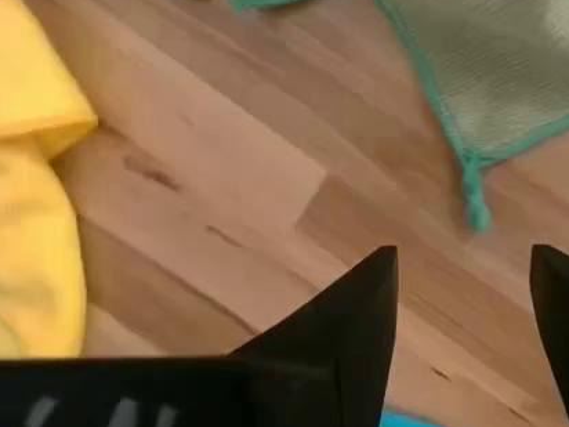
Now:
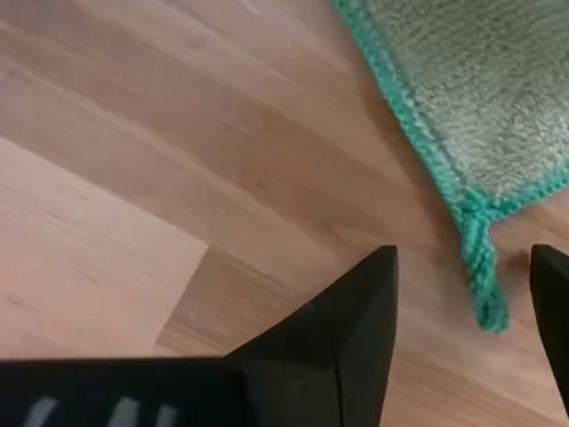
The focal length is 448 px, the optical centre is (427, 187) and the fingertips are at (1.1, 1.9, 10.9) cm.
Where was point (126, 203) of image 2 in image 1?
[289, 144]
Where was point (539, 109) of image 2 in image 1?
[508, 104]
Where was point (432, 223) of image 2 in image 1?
[448, 166]
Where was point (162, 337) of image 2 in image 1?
[298, 225]
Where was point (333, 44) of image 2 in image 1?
[404, 71]
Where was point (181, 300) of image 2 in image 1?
[312, 203]
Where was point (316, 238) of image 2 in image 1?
[387, 173]
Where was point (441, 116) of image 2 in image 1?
[455, 105]
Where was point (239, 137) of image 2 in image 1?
[351, 114]
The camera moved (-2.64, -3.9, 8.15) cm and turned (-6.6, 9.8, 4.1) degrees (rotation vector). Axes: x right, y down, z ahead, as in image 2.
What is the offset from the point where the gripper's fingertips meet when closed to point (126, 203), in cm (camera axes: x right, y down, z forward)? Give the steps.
Same point in image 1: (289, 144)
Lens distortion: small
Without the rotation = (289, 144) rotated by (6.6, -9.8, -4.1) degrees = (191, 100)
Disparity in y = 100 - 203 = -103 px
Pixels from centre = 100 - 187 = -87 px
Depth = (focal length · move down - pixels from centre · move ahead) / disparity = (448 · (-3.9) - (-87) · 8.15) / (-103) = (-1747.2 - (-709.05)) / (-103) = -1038.15 / (-103) = 10.1 cm
Right of the camera = (x - centre x) · depth / focal length = (126 - 427) · 10.1 / 448 = -6.8 cm
Down from the camera = (y - centre y) · depth / focal length = (203 - 187) · 10.1 / 448 = 0.4 cm
From the fingertips = (right, down, depth) - fingertips = (-6.8, 0.4, 10.1) - (1.1, 1.9, 10.9) = (-7.9, -1.5, -0.8) cm
Would closing now pinch that exact spot? no
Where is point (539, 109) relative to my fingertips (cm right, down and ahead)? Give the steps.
Same point in image 1: (508, 104)
Lens distortion: small
Without the rotation = (508, 104) rotated by (6.6, -9.8, -4.1) degrees = (424, 48)
Disparity in x = 424 - 539 = -115 px
Pixels from centre = 424 - 427 = -3 px
Depth = (focal length · move right - pixels from centre · move ahead) / disparity = (448 · (-2.64) - (-3) · 8.15) / (-115) = (-1182.72 - (-24.45)) / (-115) = -1158.27 / (-115) = 10.1 cm
Right of the camera = (x - centre x) · depth / focal length = (539 - 427) · 10.1 / 448 = 2.5 cm
Down from the camera = (y - centre y) · depth / focal length = (109 - 187) · 10.1 / 448 = -1.8 cm
From the fingertips = (right, down, depth) - fingertips = (2.5, -1.8, 10.1) - (1.1, 1.9, 10.9) = (1.4, -3.7, -0.8) cm
Would closing now pinch that exact spot? no
